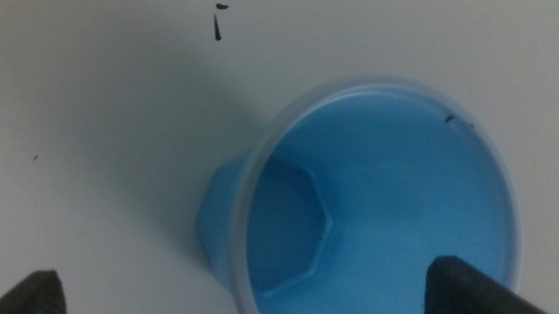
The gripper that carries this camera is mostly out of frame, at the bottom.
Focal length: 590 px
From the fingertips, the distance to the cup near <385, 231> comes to 74 millimetres.
